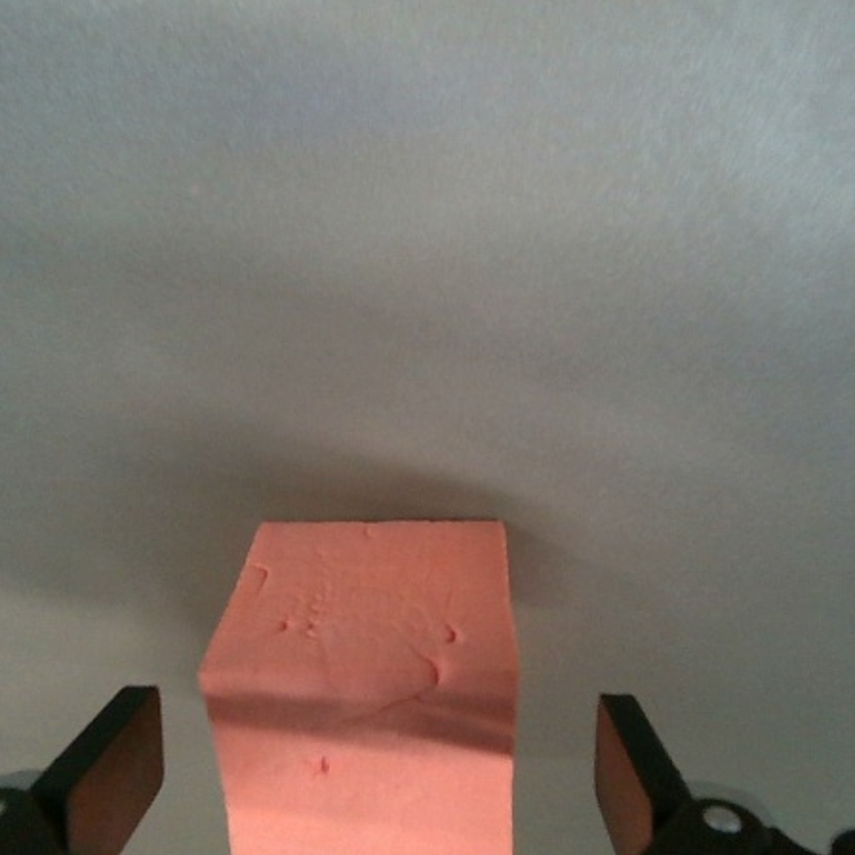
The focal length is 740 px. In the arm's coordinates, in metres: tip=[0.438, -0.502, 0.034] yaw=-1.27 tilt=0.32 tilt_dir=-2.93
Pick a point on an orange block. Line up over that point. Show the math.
Orange block: at (364, 705)
Spot straight below the gripper: (380, 734)
Gap right in the picture ≈ 0.000 m
Gap up in the picture ≈ 0.028 m
Picture right, in the arm's axes = (cos(yaw), sin(yaw)) = (cos(-1.27), sin(-1.27)) = (0.296, -0.955)
Picture up, in the arm's axes = (-sin(yaw), cos(yaw)) = (0.955, 0.296)
Move = gap right × picture right + gap up × picture up = 0.000 × (0.296, -0.955) + 0.028 × (0.955, 0.296) = (0.027, 0.008) m
New position = tip + move = (0.438, -0.502) + (0.027, 0.008) = (0.465, -0.494) m
Distance to move = √(0.027² + 0.008²) = 0.028 m
Lined up already (within 0.02 m)? 0.028 ≥ 0.02, so no
